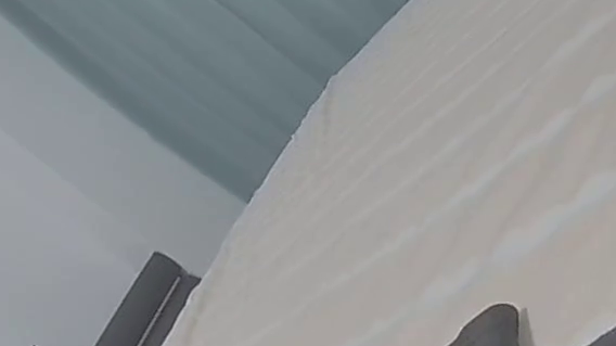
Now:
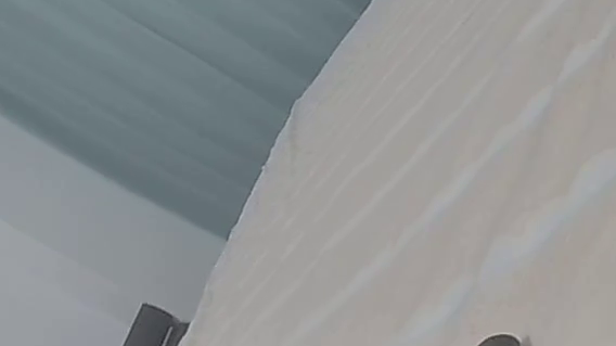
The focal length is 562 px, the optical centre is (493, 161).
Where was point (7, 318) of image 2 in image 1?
[21, 246]
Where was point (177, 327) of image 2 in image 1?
[186, 278]
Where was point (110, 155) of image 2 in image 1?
[142, 103]
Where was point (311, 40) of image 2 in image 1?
[354, 19]
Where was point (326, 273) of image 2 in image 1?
[352, 242]
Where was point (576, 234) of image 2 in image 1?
[574, 233]
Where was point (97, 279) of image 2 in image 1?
[114, 221]
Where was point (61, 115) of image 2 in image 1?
[100, 58]
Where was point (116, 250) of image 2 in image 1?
[136, 195]
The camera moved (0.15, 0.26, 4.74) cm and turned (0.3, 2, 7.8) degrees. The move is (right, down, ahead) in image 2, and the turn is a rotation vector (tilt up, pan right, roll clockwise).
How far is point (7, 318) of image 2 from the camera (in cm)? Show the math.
In image 1: (21, 246)
Lens distortion: too large to triangulate
Depth by eye ≈ 180.9 cm
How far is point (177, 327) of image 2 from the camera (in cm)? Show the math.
In image 1: (186, 278)
Lens distortion: too large to triangulate
Depth by eye ≈ 216.7 cm
